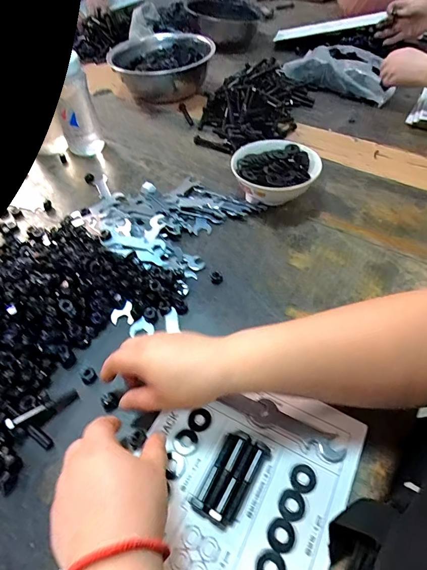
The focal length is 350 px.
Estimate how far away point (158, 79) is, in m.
0.806
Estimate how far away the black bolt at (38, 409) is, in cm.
37.2
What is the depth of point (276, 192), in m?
0.551
